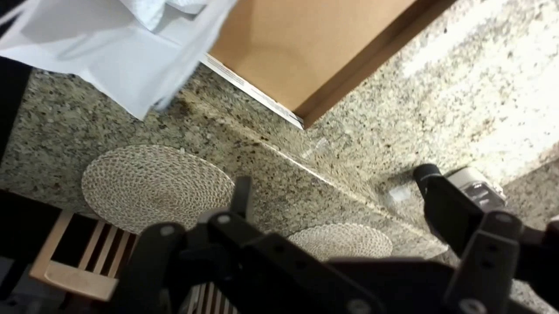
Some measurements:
[request] Next: the spot at (520, 40) or the spot at (454, 223), which is closer to the camera?
[reply] spot at (454, 223)
[request] Depth of the spot at (198, 111) from the viewer, in centimetres? Digits only.
[reply] 62.1
[request] How far off is the spot at (467, 223) from whoever took this picture, in centimetres? Digits only.
[reply] 12.7
[request] Check if the spot at (260, 244) is closer to camera than the spot at (349, 195). Answer yes or no.
[reply] yes
[request] Give me the depth of the spot at (283, 105). In centimetres, please. Digits only.
[reply] 75.1
[request] Between the spot at (467, 223) and the spot at (454, 223), what's the distance, in centimetres? Digits only.
[reply] 0.8
